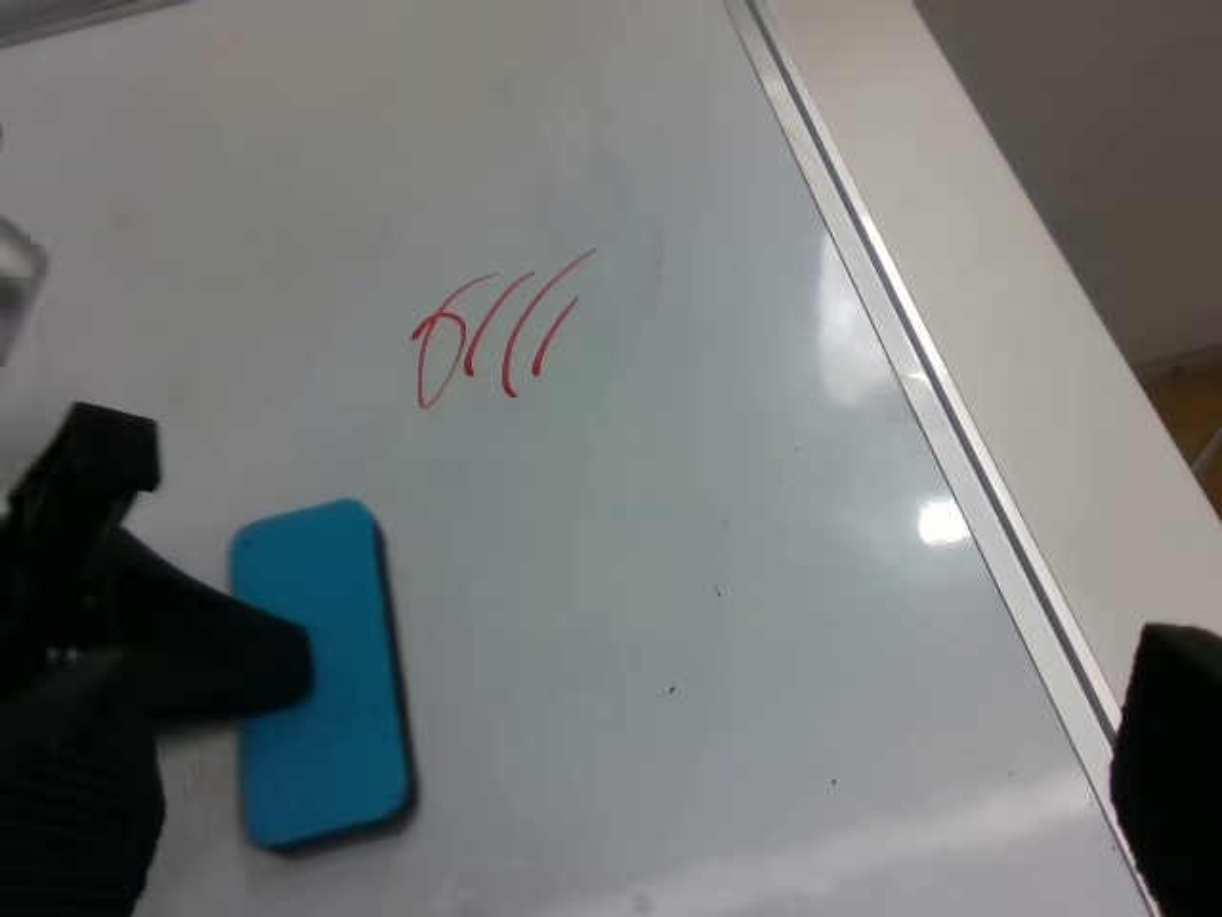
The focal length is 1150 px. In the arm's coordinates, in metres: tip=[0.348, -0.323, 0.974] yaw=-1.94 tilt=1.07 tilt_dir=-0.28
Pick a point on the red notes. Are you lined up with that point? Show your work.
Red notes: pixel (501, 337)
Spot straight below the gripper: below the picture
Error right in the picture ~ -0.082 m
Error up in the picture ~ 0.290 m
Picture right, in the arm's axes = (cos(yaw), sin(yaw)) = (cos(-1.94), sin(-1.94)) = (-0.361, -0.933)
Picture up, in the arm's axes = (-sin(yaw), cos(yaw)) = (0.933, -0.361)
Move = error right * picture right + error up * picture up = -0.082 * (-0.361, -0.933) + 0.290 * (0.933, -0.361) = (0.300, -0.028) m
New position = tip + move = (0.348, -0.323) + (0.300, -0.028) = (0.648, -0.351) m
Distance to move = sqrt(0.300**2 + (-0.028)**2) = 0.301 m
Lined up (within 0.02 m)? 0.301 >= 0.02, so no
